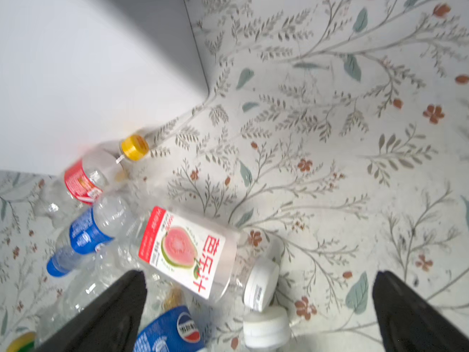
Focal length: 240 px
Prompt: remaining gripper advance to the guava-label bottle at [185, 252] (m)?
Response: 0.100 meters

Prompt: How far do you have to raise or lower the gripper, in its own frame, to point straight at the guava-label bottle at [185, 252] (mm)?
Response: down: 99 millimeters

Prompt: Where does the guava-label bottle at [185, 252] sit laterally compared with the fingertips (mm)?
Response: left: 68 millimeters

